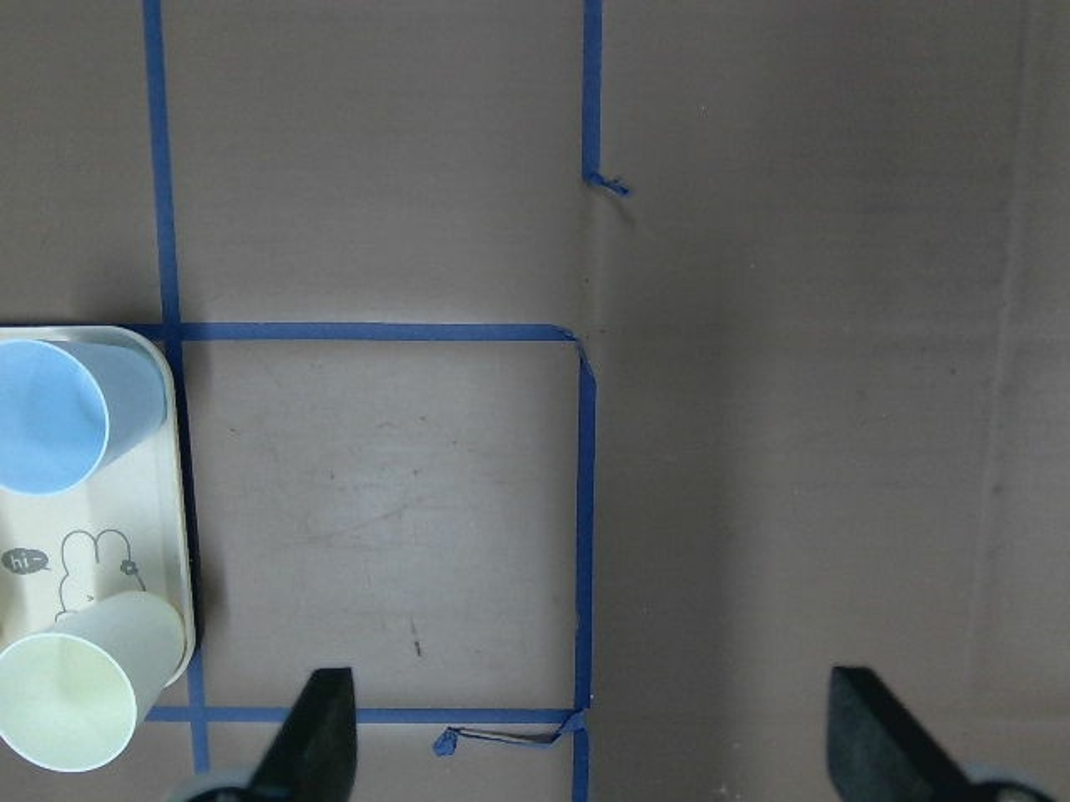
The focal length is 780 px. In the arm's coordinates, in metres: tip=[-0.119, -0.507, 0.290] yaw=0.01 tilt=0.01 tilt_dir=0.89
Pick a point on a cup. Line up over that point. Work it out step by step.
Cup: pixel (84, 680)
Spot straight below the gripper: (561, 448)
Offset right in the image ≈ -0.283 m
Offset up in the image ≈ -0.130 m
Image right, in the arm's axes = (cos(yaw), sin(yaw)) = (cos(0.01), sin(0.01)) = (1.000, 0.010)
Image up, in the arm's axes = (-sin(yaw), cos(yaw)) = (-0.010, 1.000)
Move = offset right × image right + offset up × image up = -0.283 × (1.000, 0.010) + (-0.130) × (-0.010, 1.000) = (-0.282, -0.133) m
Target = tip + move = (-0.119, -0.507) + (-0.282, -0.133) = (-0.401, -0.640) m
Distance to move = √((-0.282)² + (-0.133)²) = 0.312 m
Lined up before the move (within 0.02 m)? 0.312 ≥ 0.02, so no
